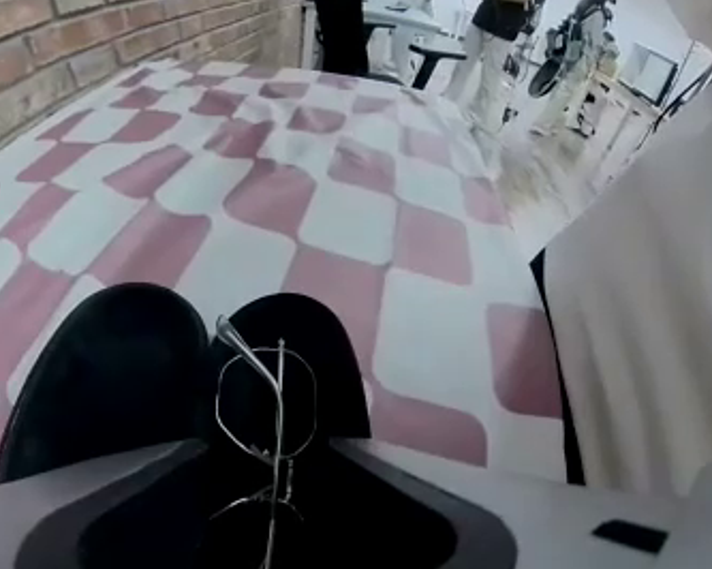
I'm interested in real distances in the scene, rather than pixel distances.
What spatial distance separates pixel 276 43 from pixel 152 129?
4.352ft

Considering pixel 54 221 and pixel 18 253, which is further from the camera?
pixel 54 221

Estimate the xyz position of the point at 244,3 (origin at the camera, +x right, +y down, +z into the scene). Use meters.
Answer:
(-0.305, -0.946, 0.829)

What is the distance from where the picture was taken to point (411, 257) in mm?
248

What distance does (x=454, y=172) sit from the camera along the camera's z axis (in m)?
0.346

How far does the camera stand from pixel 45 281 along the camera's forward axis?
15.3cm

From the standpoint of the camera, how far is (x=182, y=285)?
0.183 m

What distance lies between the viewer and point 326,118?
0.375 m

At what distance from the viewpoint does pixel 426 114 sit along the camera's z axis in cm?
44.4

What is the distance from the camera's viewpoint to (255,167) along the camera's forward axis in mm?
280

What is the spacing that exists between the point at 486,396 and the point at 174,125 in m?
0.396

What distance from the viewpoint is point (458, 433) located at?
0.562 ft

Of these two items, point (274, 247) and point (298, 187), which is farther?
point (298, 187)

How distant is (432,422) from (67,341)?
0.602 ft

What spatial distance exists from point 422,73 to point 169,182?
1143 mm

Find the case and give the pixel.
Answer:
(101, 375)

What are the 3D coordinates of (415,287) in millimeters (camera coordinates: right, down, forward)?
(41, 2, 230)

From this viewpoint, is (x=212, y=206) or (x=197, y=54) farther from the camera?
(x=197, y=54)
